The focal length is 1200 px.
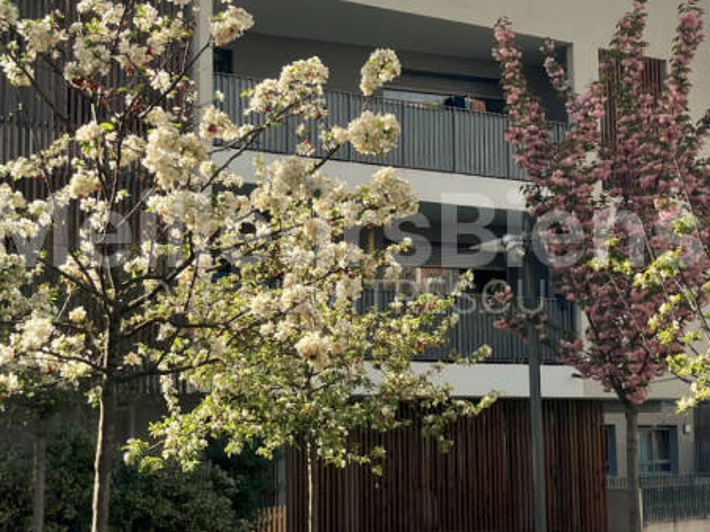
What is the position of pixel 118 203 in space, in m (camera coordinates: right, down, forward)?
(-1.01, -0.27, 5.10)

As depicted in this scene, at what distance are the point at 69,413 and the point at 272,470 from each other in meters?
2.96

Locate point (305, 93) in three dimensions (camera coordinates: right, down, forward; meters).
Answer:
(-0.22, -0.76, 5.25)

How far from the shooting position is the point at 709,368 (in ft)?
25.1

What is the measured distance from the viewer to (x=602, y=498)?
22.3m

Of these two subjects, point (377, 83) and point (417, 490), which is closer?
point (377, 83)

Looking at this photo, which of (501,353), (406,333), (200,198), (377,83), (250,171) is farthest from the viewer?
(501,353)

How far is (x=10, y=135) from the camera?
17.0 meters

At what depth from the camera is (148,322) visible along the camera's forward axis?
499 cm

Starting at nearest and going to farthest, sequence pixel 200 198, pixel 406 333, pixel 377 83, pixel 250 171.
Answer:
pixel 200 198 < pixel 377 83 < pixel 406 333 < pixel 250 171

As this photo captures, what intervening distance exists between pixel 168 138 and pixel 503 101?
66.4 ft

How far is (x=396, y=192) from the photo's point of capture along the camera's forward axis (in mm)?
4951

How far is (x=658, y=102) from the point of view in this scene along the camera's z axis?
12.1 metres

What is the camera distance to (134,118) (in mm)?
5067

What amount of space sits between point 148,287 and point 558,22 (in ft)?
60.1

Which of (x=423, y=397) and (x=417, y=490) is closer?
(x=423, y=397)

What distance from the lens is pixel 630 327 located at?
1108 centimetres

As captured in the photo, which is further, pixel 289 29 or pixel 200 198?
pixel 289 29

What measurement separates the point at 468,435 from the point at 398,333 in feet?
37.7

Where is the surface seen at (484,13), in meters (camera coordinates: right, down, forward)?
(2.32, -4.52, 21.44)

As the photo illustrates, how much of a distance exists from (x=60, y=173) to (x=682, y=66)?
21.6 ft

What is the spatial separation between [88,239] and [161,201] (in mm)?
490

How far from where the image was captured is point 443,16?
21.0 m
